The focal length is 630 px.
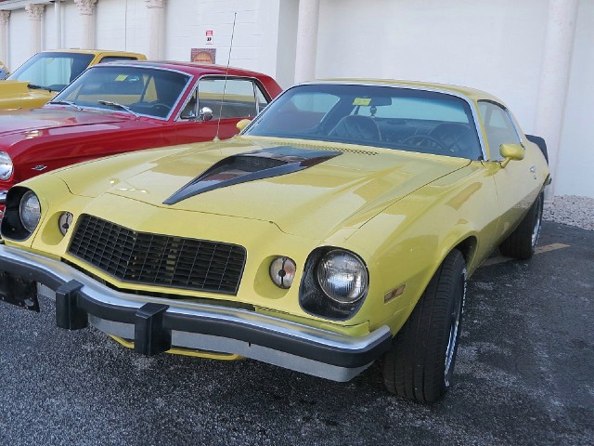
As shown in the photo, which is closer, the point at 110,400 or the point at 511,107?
the point at 110,400

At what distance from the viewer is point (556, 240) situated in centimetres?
647

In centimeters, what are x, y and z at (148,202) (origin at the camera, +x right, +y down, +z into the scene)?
(-63, -9, 266)

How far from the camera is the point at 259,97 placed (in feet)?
20.7

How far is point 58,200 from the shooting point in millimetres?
2873

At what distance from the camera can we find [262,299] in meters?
2.28

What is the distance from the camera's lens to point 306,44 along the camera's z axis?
10828 millimetres

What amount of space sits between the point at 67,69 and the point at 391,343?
6536 millimetres

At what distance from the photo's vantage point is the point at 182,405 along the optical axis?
2.67m

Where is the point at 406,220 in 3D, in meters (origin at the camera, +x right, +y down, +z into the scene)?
(0.42, -0.01, 2.46)

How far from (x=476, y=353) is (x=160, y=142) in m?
2.97

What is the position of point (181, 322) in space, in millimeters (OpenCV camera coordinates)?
(-421, 363, 2301)

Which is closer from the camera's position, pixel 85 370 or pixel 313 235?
pixel 313 235

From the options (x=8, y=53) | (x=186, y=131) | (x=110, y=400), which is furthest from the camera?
(x=8, y=53)

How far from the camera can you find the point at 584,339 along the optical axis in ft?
12.2

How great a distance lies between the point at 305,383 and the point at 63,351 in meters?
1.22

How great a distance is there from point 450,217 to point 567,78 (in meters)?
6.35

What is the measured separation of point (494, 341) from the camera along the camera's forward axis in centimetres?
360

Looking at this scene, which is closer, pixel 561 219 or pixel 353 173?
pixel 353 173

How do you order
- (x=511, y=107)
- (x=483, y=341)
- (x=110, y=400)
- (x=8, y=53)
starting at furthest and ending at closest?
(x=8, y=53), (x=511, y=107), (x=483, y=341), (x=110, y=400)

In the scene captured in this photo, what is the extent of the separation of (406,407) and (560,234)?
469 cm

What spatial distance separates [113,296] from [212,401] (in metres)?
0.66

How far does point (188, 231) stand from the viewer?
2.44m
